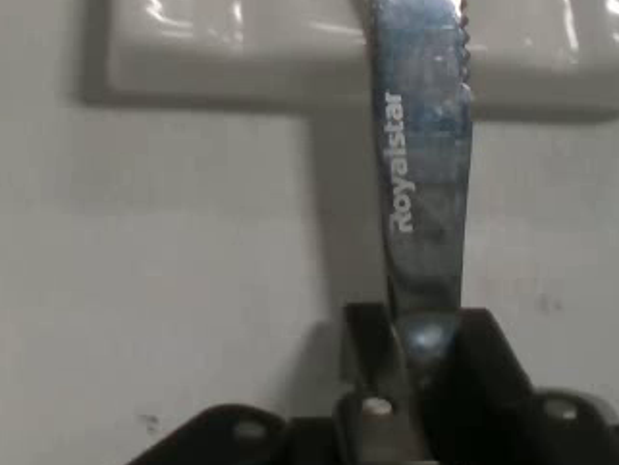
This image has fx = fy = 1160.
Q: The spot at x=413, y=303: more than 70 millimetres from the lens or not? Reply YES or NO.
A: YES.
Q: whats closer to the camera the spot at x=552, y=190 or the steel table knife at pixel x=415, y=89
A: steel table knife at pixel x=415, y=89
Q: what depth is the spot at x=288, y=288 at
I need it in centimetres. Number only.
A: 21.4
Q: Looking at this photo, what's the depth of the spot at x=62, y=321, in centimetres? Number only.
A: 20.3
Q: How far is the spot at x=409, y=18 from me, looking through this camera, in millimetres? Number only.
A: 199
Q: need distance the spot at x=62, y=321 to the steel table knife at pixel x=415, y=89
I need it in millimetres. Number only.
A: 73
